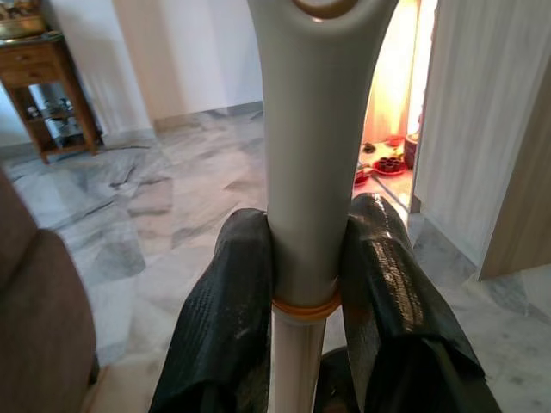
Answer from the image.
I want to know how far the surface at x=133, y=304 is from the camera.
44 inches.
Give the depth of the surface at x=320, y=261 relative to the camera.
3 inches.
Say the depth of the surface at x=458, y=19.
37 inches.
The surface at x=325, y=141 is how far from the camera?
3 inches.
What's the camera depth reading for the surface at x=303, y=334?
4 inches.
